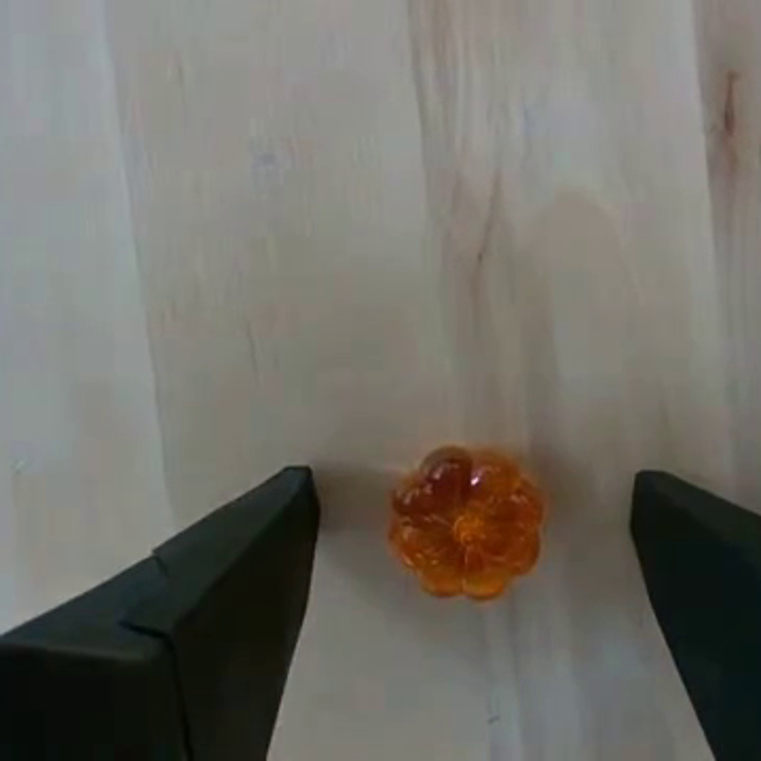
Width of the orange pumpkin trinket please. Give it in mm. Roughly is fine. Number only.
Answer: 22
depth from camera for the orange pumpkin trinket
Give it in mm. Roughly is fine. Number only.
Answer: 100
